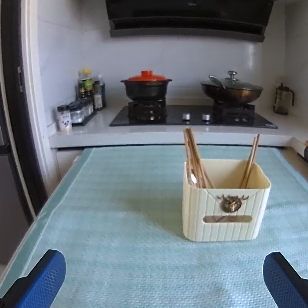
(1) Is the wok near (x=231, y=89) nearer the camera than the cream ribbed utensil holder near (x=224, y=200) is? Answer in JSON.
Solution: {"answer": false}
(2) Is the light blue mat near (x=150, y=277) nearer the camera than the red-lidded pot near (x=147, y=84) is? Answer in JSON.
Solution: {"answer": true}
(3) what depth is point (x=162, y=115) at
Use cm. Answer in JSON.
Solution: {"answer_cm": 112.8}
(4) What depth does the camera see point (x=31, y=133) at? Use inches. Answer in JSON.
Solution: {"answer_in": 33.8}
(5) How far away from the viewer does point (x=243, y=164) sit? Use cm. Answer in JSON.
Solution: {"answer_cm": 50.5}
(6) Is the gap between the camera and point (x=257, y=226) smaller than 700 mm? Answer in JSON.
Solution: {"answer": true}
